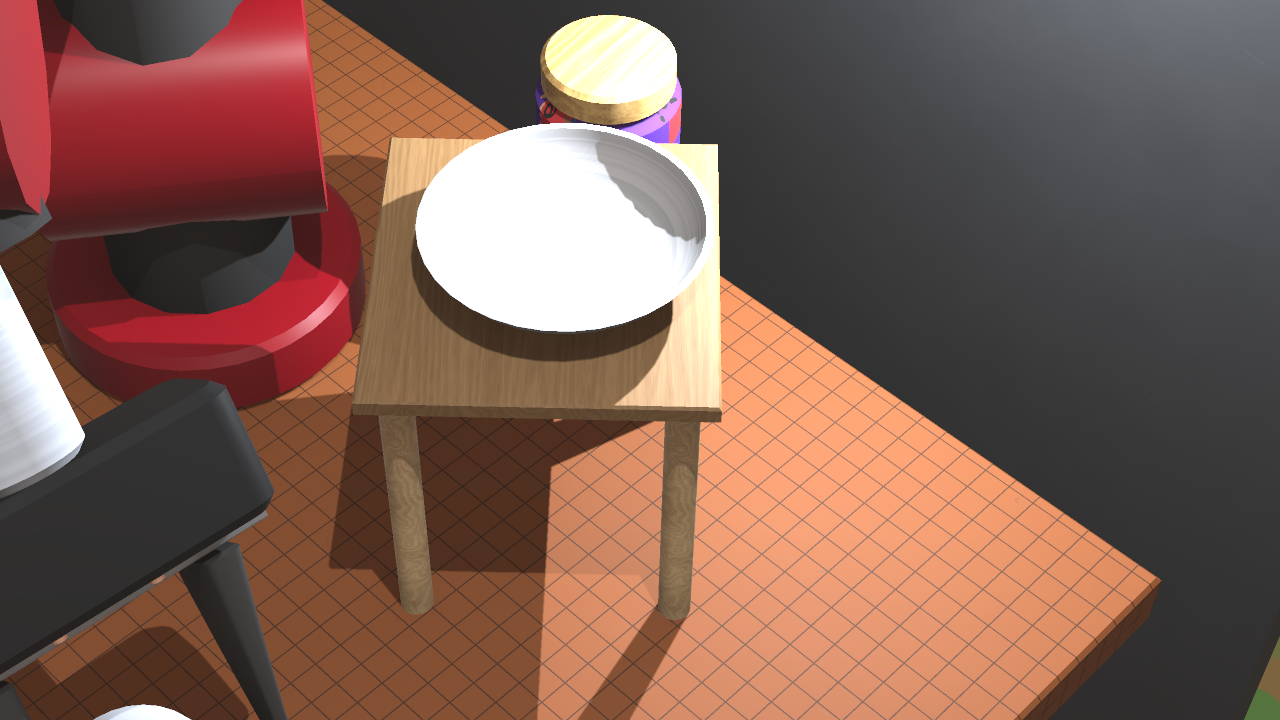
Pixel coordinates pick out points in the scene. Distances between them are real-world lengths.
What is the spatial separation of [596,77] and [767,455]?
18.0 centimetres

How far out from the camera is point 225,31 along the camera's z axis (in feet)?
2.66

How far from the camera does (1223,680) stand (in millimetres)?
1090

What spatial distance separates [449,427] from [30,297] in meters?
0.21

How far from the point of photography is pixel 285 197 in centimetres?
84.0

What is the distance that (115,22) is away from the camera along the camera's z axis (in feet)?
2.61

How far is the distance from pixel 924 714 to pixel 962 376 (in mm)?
339

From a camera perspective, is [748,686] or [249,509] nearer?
[249,509]

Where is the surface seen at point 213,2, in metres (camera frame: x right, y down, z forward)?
(-0.166, -0.139, 0.803)

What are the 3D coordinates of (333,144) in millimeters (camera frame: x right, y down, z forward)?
(-151, -106, 1020)

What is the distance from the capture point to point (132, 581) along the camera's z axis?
24.01 inches

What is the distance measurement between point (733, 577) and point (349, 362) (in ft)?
0.67

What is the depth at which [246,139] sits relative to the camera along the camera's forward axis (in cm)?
81.4

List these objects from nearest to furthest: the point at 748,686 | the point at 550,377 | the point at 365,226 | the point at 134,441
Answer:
1. the point at 134,441
2. the point at 550,377
3. the point at 748,686
4. the point at 365,226

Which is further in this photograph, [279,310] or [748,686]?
[279,310]

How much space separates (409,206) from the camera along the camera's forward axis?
79.1cm

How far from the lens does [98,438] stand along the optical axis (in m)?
0.62
